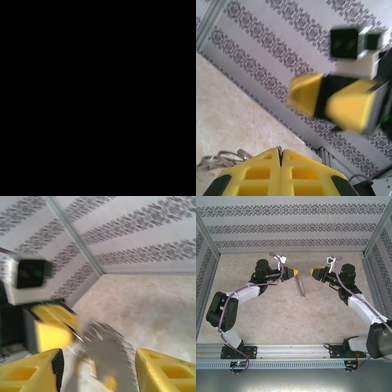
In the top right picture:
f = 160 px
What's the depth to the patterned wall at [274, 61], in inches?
Depth: 26.1 in.

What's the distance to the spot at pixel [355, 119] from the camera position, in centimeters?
The depth is 14.4 cm.

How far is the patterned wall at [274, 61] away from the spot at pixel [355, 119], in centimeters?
Close to 56.3 cm.

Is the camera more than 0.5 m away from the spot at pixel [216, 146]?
No

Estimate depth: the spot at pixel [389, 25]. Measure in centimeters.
Looks like 57.8 cm.

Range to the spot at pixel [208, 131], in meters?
That's 0.379 m.

